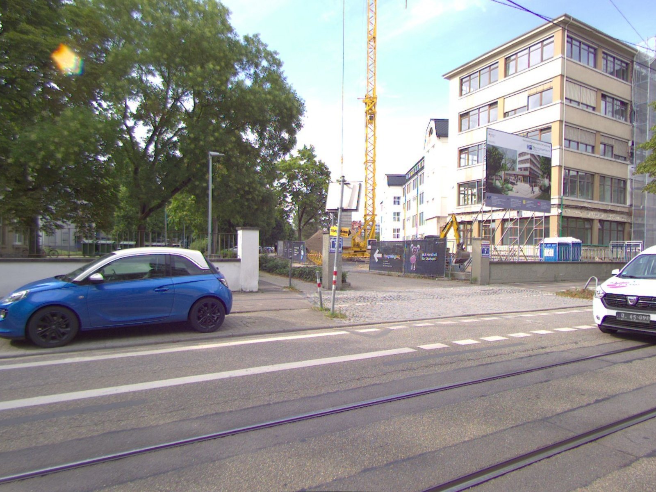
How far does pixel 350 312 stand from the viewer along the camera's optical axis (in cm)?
941

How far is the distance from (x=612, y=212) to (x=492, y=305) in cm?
3721

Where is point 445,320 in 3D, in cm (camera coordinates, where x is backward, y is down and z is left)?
(-865, 155, -253)

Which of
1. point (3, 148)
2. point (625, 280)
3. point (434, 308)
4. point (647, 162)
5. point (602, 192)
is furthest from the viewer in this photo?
point (602, 192)

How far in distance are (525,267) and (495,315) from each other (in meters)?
11.2

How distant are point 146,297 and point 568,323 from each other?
27.2ft

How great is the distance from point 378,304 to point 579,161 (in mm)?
35114

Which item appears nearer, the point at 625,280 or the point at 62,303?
the point at 62,303

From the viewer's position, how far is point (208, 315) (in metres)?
7.41

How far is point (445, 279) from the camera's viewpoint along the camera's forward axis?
1824 cm

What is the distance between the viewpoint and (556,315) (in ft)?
31.5

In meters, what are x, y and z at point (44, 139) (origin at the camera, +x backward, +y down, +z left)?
(-14.69, -3.68, 10.16)

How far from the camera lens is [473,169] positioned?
4319 cm

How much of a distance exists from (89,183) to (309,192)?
104 feet

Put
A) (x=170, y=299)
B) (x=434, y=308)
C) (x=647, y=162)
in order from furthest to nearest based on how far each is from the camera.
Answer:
(x=647, y=162) > (x=434, y=308) > (x=170, y=299)

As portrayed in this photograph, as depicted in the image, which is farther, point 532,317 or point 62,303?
point 532,317

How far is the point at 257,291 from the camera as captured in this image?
12079 millimetres

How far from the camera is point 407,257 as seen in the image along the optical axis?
866 inches

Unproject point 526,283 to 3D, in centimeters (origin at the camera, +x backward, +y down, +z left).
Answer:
(-1724, 157, -854)

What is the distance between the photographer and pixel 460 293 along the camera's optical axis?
45.1ft

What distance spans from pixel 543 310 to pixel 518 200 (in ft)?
35.1

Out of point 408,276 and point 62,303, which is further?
point 408,276

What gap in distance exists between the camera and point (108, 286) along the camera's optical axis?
658cm
